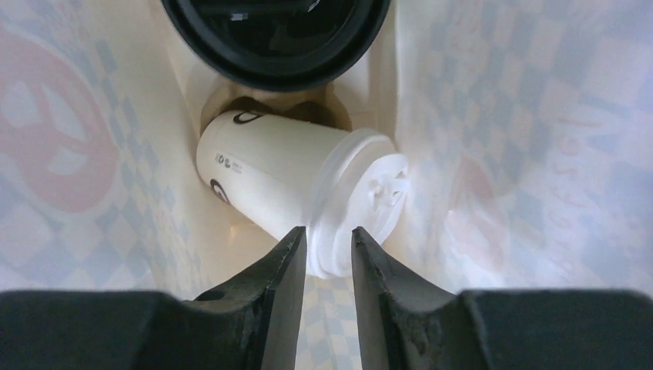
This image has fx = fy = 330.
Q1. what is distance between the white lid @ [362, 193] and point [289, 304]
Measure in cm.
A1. approx 9.4 cm

